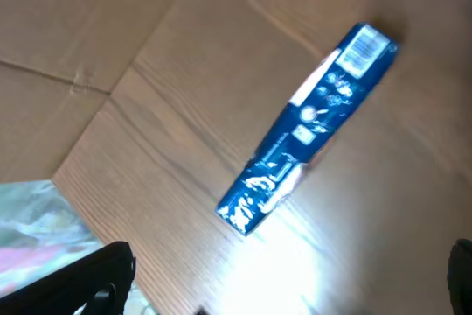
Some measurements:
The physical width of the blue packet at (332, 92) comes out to 5.9 centimeters.
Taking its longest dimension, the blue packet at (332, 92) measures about 26.1 centimeters.
